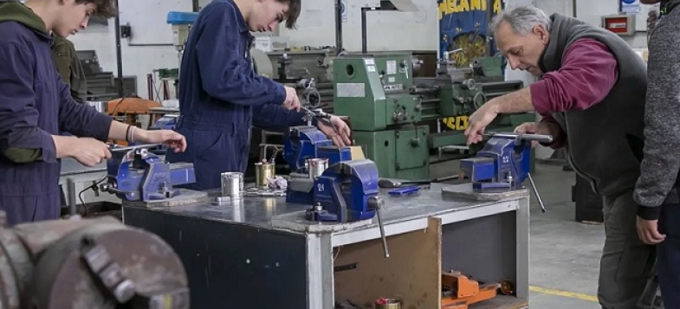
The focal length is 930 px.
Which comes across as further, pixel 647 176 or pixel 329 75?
pixel 329 75

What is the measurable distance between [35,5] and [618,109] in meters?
1.45

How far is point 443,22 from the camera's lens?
7.37m

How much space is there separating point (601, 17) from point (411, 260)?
5298 mm

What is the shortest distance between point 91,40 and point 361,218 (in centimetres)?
940

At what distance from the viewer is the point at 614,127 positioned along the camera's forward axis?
2.37 metres

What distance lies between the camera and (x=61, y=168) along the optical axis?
10.8 feet

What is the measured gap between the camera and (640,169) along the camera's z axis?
223 cm

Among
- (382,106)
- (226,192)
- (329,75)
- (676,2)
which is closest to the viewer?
(676,2)

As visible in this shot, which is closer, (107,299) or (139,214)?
(107,299)

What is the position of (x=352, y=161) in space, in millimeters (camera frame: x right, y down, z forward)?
(27, 16, 2136)

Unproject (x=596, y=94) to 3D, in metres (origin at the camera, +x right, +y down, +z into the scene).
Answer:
(0.62, -0.15, 2.30)

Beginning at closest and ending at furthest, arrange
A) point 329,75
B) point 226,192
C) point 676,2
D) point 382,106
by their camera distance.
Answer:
point 676,2
point 226,192
point 382,106
point 329,75

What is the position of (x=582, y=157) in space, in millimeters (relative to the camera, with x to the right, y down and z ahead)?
(633, 9, 2458)

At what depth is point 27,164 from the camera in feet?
6.99

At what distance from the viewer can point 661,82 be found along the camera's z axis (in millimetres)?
2093

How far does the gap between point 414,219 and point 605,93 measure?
0.58m

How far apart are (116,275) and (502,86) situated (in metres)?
5.46

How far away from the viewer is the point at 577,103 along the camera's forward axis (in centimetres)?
228

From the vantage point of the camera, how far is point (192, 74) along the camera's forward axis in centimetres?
284

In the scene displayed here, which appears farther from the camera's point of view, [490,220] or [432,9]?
[432,9]

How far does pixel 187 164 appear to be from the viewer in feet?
8.22

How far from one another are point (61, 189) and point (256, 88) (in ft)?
4.42
